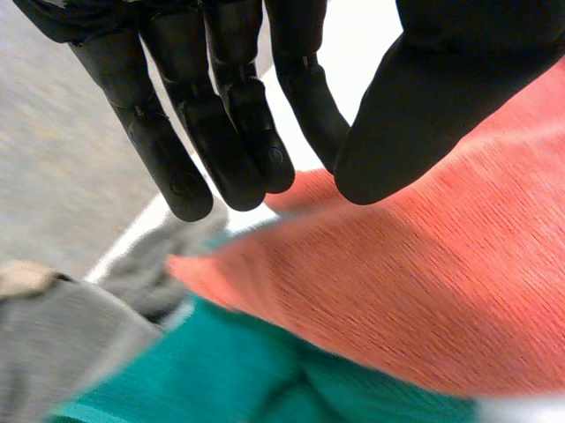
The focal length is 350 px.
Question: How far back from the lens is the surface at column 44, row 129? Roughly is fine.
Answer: Somewhere near 0.51 m.

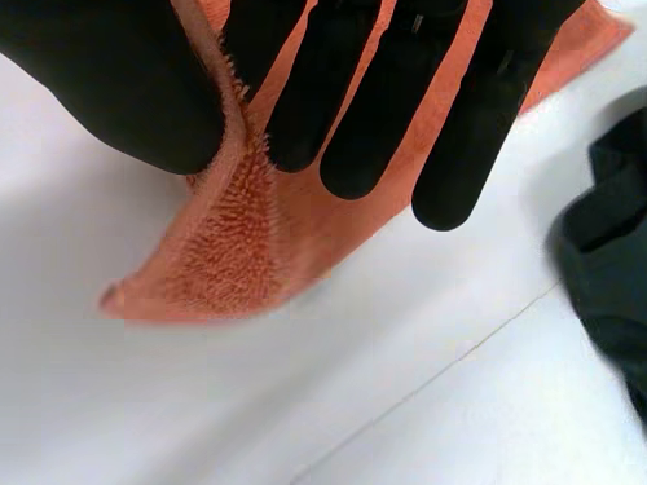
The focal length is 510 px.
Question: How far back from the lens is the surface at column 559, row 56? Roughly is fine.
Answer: Somewhere near 0.32 m.

